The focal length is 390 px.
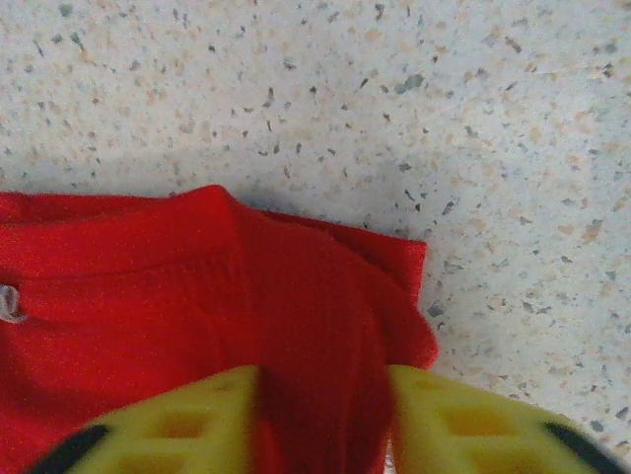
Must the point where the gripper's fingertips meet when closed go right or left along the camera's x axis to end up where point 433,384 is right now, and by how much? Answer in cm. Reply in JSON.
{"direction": "right", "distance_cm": 2.2}

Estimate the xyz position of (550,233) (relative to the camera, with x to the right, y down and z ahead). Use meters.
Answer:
(0.059, -0.002, 0.097)

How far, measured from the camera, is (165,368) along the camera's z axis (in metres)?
0.12

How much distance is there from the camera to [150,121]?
4.62 inches

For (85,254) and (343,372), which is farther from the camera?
(85,254)

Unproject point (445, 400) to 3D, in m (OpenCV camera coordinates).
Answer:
(0.024, 0.030, 0.071)

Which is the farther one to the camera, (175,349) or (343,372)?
(175,349)

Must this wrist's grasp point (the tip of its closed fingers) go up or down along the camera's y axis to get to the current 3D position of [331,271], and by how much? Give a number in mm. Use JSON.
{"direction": "up", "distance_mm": 27}

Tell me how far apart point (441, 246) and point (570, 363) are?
0.04m

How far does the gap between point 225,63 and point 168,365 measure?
0.09 m

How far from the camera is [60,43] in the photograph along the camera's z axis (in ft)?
0.40

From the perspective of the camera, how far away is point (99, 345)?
124mm

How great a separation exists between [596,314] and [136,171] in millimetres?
136

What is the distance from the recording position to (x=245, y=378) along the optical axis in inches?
3.27

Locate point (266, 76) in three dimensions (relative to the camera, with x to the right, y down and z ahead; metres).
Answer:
(-0.014, -0.046, 0.108)

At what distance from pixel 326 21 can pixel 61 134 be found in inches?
3.62

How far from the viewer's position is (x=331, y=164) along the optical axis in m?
0.11

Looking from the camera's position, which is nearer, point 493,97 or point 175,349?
point 493,97

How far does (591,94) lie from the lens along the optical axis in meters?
0.09

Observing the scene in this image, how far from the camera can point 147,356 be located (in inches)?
4.77

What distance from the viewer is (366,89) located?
10.3 cm

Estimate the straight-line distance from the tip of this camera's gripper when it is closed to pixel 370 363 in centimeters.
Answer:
1.2

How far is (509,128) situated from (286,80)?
60 mm

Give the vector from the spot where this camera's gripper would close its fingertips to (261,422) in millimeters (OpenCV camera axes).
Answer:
(-15, 10, 2)
